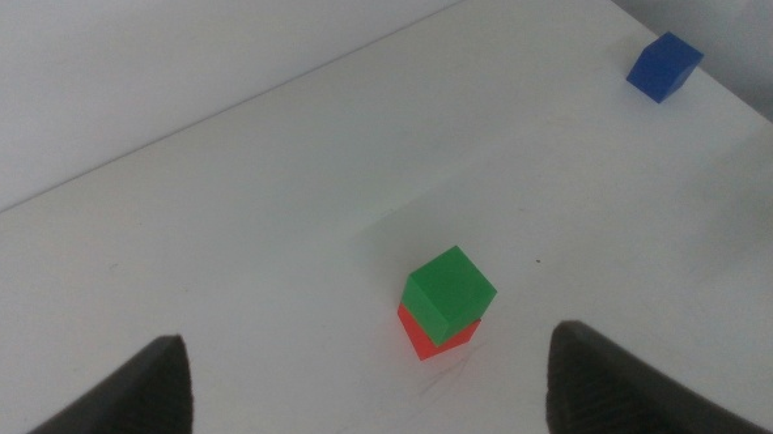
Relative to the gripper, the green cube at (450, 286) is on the right.
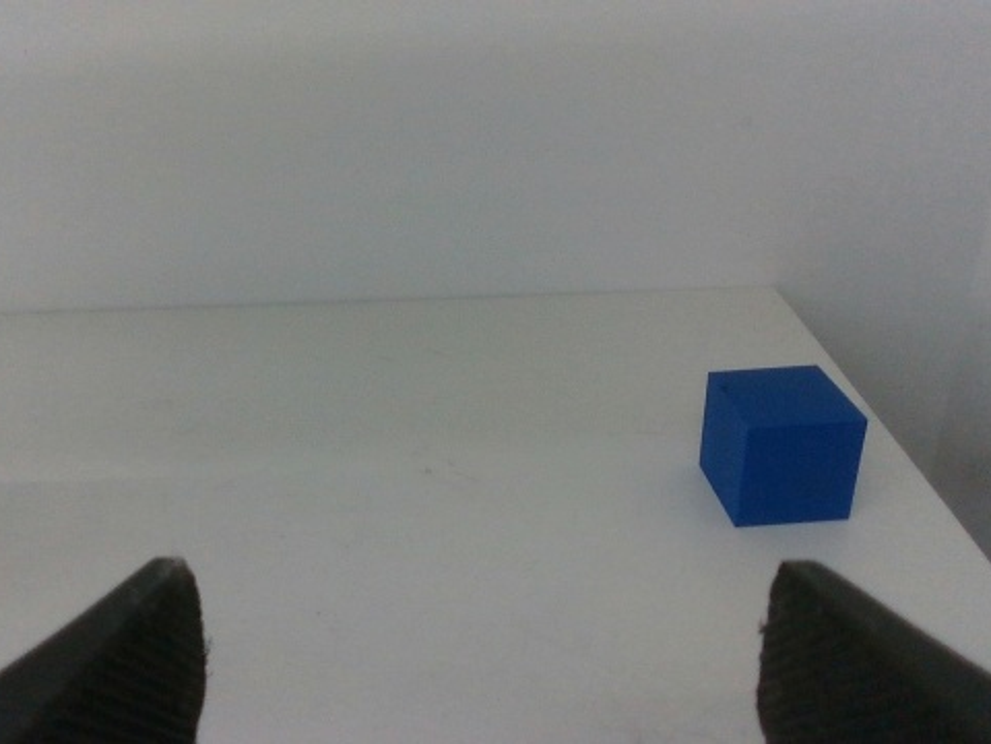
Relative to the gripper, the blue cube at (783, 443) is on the right.
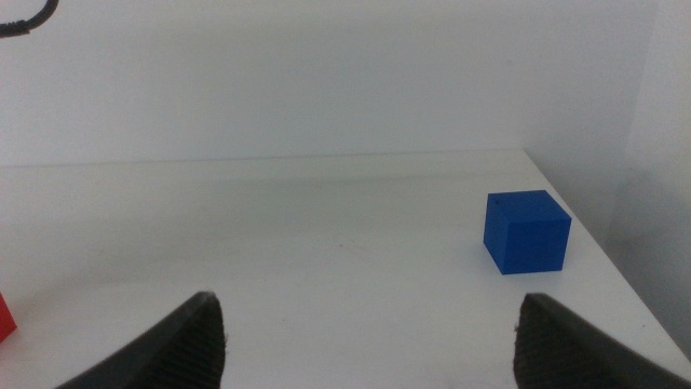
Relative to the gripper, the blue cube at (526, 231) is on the right.
